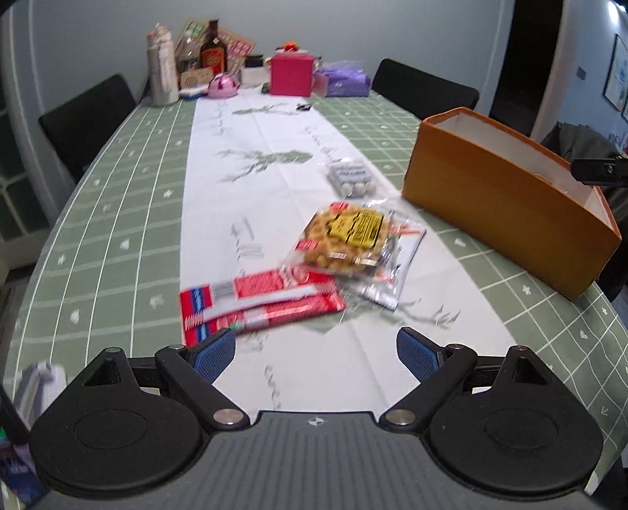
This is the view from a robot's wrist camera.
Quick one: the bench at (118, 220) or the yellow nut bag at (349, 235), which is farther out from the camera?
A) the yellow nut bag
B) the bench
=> B
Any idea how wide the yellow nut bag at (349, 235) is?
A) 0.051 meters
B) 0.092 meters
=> B
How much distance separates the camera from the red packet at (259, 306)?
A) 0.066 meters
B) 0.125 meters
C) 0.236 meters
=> C
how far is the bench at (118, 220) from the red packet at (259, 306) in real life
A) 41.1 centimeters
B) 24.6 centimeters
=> B
